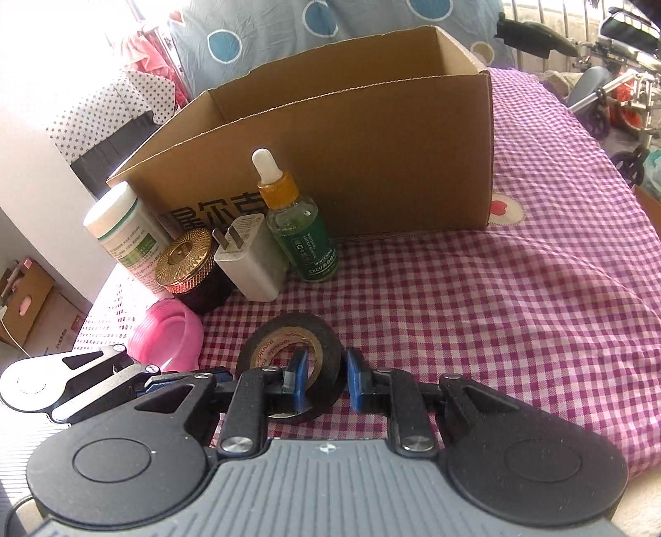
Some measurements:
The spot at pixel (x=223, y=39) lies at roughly 45.3in from the camera.
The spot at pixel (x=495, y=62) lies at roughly 39.6in from the camera.
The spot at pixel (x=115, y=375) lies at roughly 4.7in from the camera.
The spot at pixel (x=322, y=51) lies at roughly 10.7in from the camera.
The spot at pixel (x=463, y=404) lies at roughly 2.8in from the camera.
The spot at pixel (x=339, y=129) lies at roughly 6.0in from the camera.
